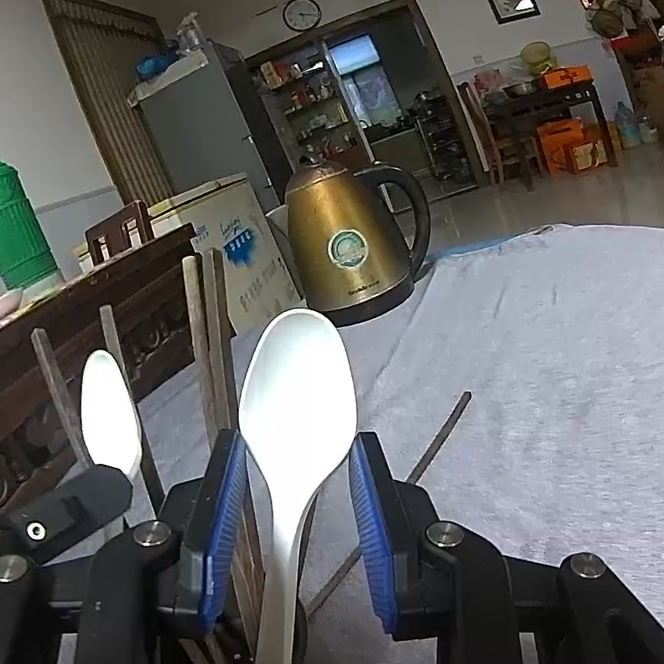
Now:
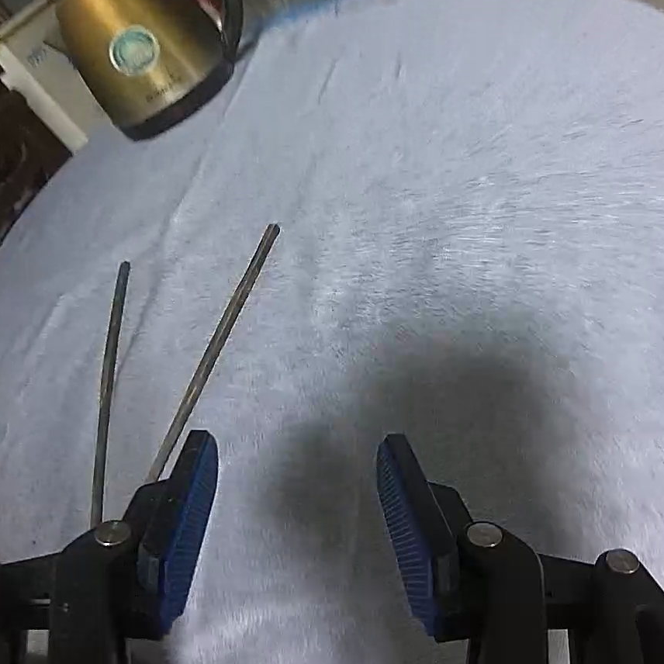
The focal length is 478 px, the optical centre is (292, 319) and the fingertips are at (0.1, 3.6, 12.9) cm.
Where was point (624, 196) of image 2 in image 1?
out of view
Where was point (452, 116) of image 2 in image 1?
[596, 329]
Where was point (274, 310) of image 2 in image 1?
[471, 444]
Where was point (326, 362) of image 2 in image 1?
[515, 473]
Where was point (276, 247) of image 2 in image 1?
[471, 407]
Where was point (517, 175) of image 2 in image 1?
[642, 363]
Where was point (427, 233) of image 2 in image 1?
[582, 398]
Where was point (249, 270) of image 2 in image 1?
[449, 420]
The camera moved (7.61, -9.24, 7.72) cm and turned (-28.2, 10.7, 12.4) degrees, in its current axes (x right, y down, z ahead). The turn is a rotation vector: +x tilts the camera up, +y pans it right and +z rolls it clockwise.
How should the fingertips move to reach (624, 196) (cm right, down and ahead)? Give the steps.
Same point in image 1: out of view, so can't triangulate
Depth by eye ≈ 19.2 cm
Right of the camera ≈ 16.7 cm
Down from the camera ≈ -6.2 cm
Offset = (right, down, depth) - fingertips = (16.7, -6.2, 19.2) - (0.1, 3.6, 12.9) = (16.6, -9.8, 6.3) cm
Would closing now pinch that exact spot? no
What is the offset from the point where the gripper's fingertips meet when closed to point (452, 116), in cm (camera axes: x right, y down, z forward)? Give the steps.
Same point in image 1: (596, 329)
Lens distortion: too large to triangulate
Depth by eye ≈ 28.2 cm
Right of the camera ≈ 10.6 cm
Down from the camera ≈ -13.4 cm
Offset = (right, down, depth) - fingertips = (10.6, -13.4, 28.2) - (0.1, 3.6, 12.9) = (10.5, -17.0, 15.3) cm
Would closing now pinch that exact spot? no
